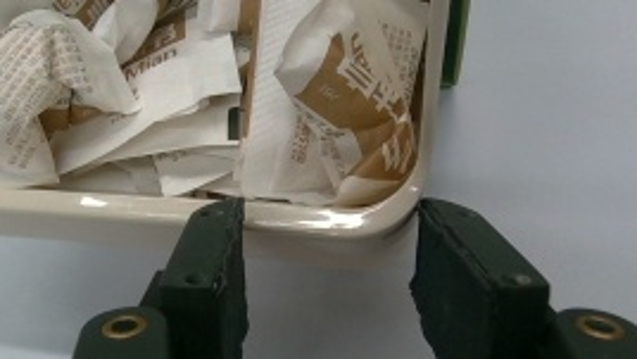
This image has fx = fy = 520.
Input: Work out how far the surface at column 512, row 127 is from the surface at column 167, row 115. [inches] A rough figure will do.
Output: 5
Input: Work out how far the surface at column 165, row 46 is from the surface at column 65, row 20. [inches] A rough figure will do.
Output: 1
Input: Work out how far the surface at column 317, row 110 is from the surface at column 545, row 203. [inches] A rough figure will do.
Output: 3
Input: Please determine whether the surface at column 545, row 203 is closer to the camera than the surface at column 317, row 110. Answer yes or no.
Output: no
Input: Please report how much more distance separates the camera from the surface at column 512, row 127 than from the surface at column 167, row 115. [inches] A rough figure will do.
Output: 2
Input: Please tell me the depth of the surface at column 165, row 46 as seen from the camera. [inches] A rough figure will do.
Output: 6
